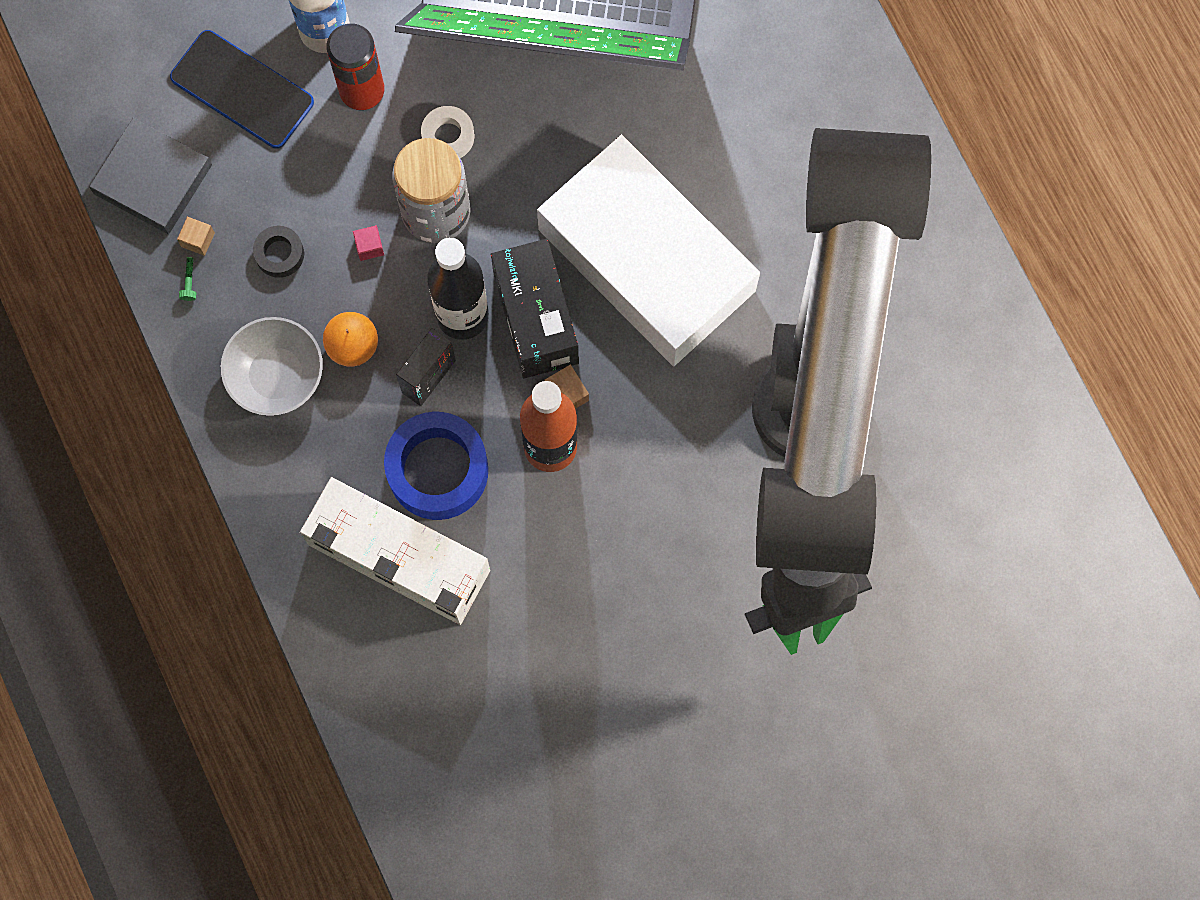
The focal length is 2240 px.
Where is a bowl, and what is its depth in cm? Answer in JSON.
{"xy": [271, 366], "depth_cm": 253.1}
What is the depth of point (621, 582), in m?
2.48
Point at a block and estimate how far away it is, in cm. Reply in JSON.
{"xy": [368, 243], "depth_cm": 253.8}
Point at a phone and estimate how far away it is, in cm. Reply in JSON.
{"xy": [242, 89], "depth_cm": 260.0}
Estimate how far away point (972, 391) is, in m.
2.53
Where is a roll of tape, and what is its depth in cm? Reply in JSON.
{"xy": [271, 238], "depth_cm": 255.3}
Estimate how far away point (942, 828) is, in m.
2.42
